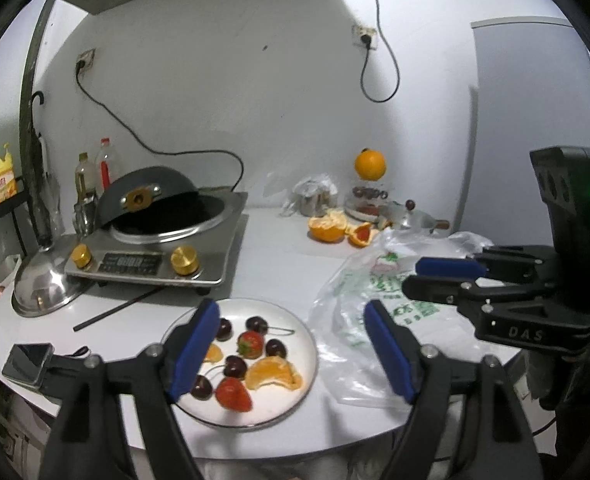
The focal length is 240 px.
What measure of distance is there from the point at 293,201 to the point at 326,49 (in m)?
0.527

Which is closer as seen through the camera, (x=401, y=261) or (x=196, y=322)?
(x=196, y=322)

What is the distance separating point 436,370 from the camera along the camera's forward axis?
0.061 meters

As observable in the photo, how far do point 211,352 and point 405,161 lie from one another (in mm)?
867

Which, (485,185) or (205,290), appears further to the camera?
(485,185)

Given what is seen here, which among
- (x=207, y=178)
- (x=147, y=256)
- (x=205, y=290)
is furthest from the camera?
(x=207, y=178)

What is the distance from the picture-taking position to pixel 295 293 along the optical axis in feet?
1.271

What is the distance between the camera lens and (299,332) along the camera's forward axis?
0.278 m

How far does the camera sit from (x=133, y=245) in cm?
33.8

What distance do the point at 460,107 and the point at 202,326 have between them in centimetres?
115.7

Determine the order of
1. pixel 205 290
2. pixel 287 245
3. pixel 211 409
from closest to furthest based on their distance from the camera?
pixel 211 409
pixel 205 290
pixel 287 245

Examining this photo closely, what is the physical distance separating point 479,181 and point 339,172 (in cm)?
49.6

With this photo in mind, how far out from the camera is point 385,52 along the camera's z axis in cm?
59.5

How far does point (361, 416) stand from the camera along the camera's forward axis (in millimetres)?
193

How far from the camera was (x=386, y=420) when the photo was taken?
184mm

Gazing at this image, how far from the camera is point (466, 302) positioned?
4.32 inches

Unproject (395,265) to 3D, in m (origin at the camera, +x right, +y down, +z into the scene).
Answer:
(0.179, 0.046, 0.395)

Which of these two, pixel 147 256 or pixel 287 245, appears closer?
pixel 147 256

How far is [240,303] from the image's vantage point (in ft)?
1.020

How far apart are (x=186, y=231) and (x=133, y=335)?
19.8cm

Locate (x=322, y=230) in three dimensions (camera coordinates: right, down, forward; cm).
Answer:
(6.3, -2.2, 53.3)

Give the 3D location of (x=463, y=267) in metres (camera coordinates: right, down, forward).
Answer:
(0.130, 0.020, 0.148)

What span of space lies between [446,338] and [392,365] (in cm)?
30.4
